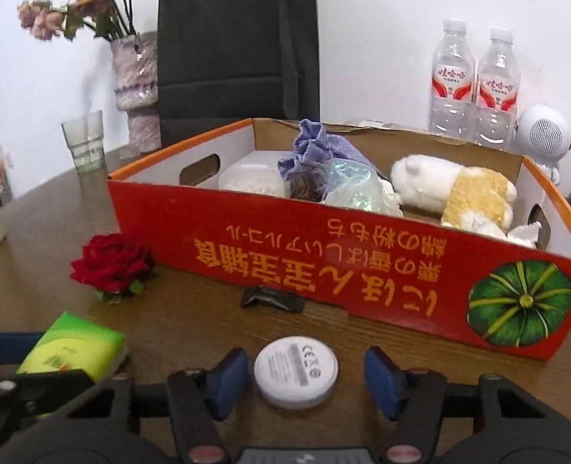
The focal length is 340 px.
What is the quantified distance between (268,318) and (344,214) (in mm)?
80

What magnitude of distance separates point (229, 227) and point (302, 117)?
34.2 cm

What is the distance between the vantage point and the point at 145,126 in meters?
0.581

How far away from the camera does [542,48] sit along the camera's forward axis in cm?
31.9

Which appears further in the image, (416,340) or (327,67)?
(327,67)

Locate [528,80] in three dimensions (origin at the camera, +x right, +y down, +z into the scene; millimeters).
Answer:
(337, -233, 352)

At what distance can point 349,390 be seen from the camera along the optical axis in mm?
146

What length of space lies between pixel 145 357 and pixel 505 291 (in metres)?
0.194

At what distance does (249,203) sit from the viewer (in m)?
0.180

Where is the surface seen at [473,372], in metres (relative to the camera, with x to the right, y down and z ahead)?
(0.098, 0.071, 0.145)

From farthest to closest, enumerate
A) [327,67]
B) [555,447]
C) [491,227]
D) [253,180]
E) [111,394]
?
[327,67] > [253,180] > [491,227] > [111,394] > [555,447]

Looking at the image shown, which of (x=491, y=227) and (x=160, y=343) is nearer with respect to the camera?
(x=160, y=343)

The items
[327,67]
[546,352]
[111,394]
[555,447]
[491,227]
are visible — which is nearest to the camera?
[555,447]

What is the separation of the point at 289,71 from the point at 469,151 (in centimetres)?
25.3

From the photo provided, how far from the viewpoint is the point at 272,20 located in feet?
1.249

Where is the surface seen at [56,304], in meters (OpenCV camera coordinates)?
(-0.179, 0.049, 0.213)

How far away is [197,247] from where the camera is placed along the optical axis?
0.218m

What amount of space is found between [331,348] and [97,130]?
0.586m

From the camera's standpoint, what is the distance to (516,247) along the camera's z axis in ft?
0.410

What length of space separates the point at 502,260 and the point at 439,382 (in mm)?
82

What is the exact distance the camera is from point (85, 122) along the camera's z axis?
51.4 centimetres

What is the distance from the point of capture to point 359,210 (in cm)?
15.4

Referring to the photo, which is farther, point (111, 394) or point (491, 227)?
point (491, 227)
